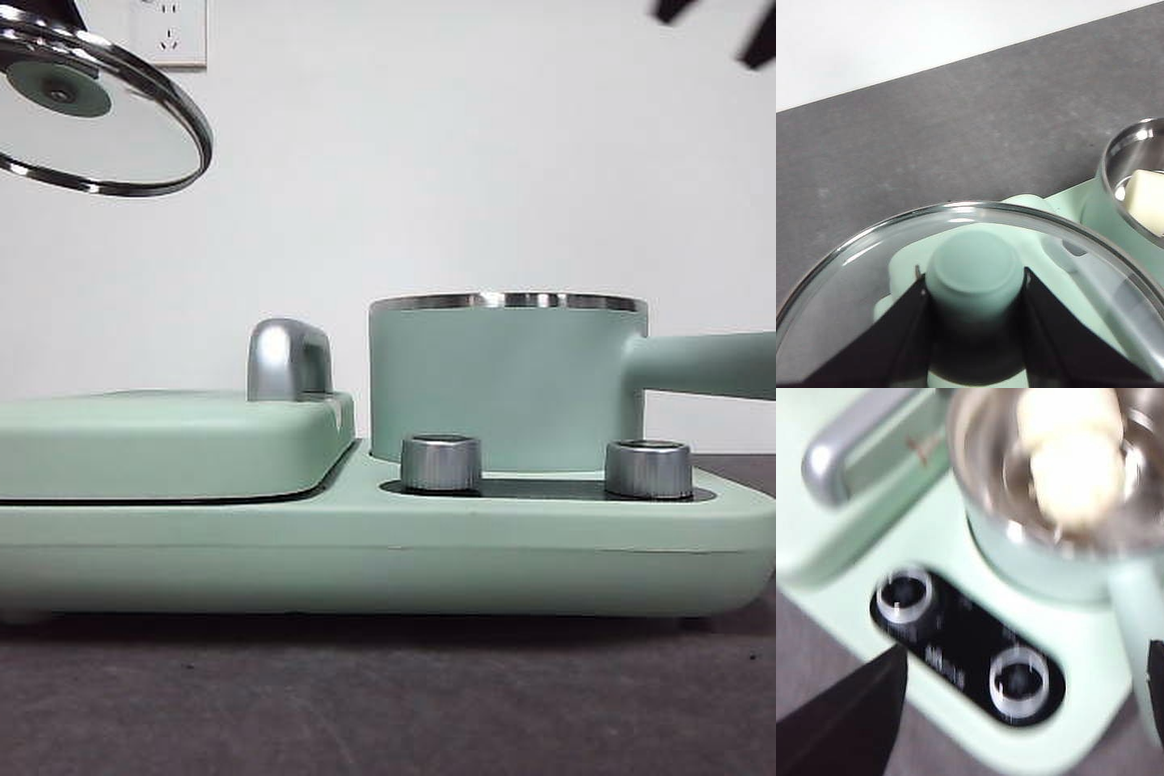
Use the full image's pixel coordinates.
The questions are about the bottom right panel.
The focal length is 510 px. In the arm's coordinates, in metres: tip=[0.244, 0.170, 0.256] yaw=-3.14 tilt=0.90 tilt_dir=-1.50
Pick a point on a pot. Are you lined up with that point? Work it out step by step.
Pot: pixel (995, 533)
Where the gripper would land if lowered straight down: (1050, 756)
Offset right in the picture: about -0.025 m
Offset up in the picture: about 0.094 m
Picture right, in the arm's axes = (cos(yaw), sin(yaw)) = (cos(-3.14), sin(-3.14)) = (-1.000, -0.002)
Picture up, in the arm's axes = (-sin(yaw), cos(yaw)) = (0.002, -1.000)
Move = offset right * picture right + offset up * picture up = -0.025 * (-1.000, -0.002) + 0.094 * (0.002, -1.000) = (0.025, -0.094) m
Target = tip + move = (0.244, 0.170) + (0.025, -0.094) = (0.269, 0.076) m
Length of the move = sqrt(0.025^2 + (-0.094)^2) = 0.097 m
Lined up (within 0.02 m)? 0.097 >= 0.02, so no
